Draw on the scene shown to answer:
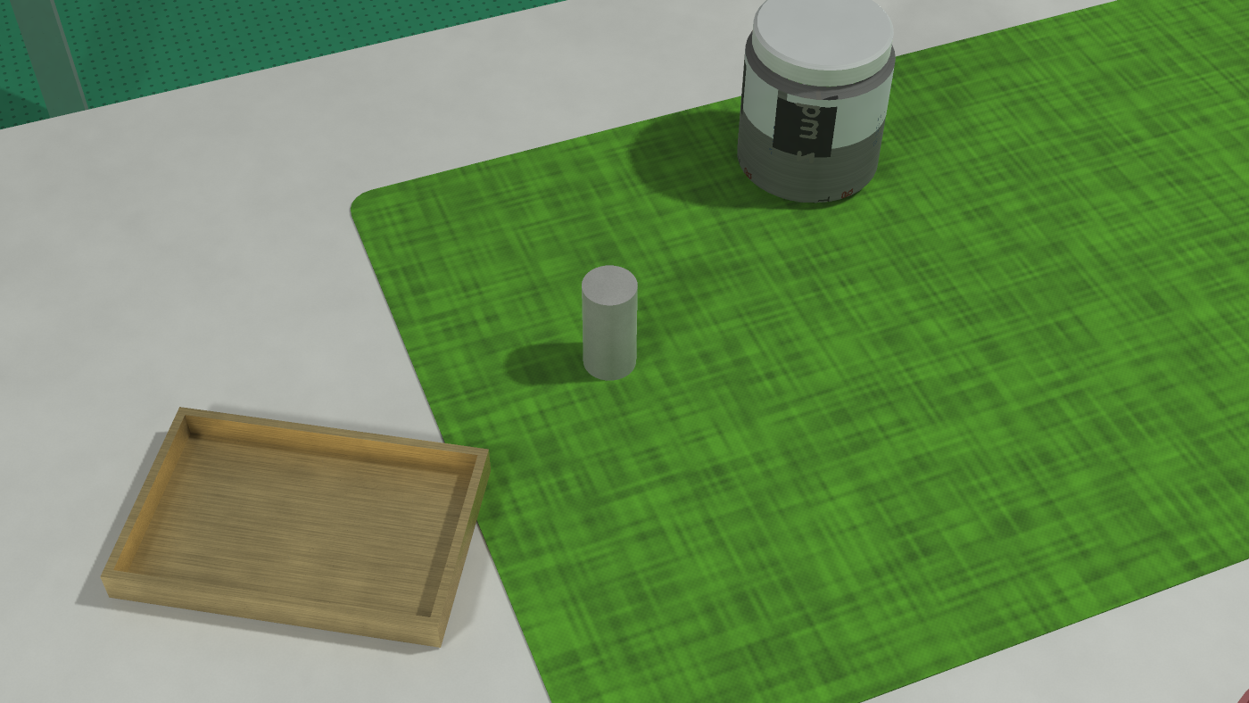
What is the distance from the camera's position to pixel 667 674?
72.0 centimetres

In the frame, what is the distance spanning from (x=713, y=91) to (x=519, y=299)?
8.74 inches

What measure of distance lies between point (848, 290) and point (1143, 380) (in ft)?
0.550

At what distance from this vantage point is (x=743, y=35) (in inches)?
41.25

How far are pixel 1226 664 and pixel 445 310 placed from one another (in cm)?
44.3

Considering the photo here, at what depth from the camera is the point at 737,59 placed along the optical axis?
1.030 m

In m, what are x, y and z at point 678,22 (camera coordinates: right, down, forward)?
(0.037, -0.224, 1.057)

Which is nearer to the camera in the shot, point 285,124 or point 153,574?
point 153,574

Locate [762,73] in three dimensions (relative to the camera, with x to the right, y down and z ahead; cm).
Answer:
(7.8, -15.8, 88.1)

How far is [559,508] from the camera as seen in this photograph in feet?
2.569

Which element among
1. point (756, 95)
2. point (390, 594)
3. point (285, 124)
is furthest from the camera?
point (285, 124)

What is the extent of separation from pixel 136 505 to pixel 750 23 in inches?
20.93

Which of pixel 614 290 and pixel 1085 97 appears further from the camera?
pixel 1085 97

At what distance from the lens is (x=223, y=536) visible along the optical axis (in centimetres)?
76.7

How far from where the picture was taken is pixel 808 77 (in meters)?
0.863

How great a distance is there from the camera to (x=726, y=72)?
1021mm

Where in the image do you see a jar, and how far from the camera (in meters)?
[814, 97], 0.869 meters

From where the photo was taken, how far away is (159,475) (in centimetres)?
77.6
